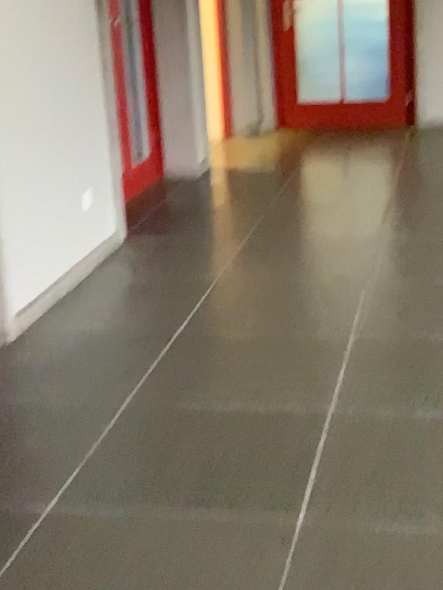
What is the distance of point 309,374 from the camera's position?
371cm

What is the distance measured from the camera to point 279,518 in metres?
2.79

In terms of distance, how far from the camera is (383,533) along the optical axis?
269 cm

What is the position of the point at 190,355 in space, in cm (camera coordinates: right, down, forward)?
(-12, 22, 396)

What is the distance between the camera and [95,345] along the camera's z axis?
4152 mm

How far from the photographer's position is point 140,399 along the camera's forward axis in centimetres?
360

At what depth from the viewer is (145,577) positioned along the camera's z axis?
2.57 metres

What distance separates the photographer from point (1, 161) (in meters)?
4.17

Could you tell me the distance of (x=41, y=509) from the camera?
2.93 metres

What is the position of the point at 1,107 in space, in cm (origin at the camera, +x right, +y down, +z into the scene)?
(-88, -75, 417)

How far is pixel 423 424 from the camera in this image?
3.29 m
